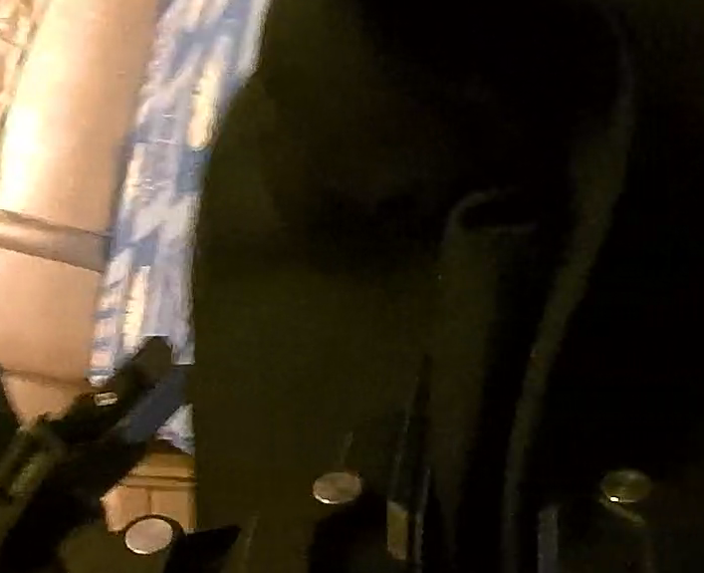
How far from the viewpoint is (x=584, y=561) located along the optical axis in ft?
0.224

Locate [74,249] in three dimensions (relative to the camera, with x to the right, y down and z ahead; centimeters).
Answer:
(-51.1, -5.3, 104.1)

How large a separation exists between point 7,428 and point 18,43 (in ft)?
3.549

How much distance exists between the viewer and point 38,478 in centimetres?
21.5

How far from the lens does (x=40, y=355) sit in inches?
39.65

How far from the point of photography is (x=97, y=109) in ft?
3.545

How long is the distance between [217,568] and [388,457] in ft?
0.107

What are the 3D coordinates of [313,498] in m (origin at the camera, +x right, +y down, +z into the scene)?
(-0.007, 0.030, 0.085)

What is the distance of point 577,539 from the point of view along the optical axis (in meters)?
0.072

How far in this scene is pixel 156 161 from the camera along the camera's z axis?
86.5cm

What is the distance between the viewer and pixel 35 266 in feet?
3.317

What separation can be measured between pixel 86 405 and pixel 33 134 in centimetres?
100.8

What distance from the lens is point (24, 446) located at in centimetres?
21.6

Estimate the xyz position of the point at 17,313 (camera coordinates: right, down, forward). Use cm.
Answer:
(-61.0, 6.4, 99.4)

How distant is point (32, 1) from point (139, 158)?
49.1 centimetres

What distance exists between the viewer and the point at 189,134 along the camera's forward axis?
27.79 inches
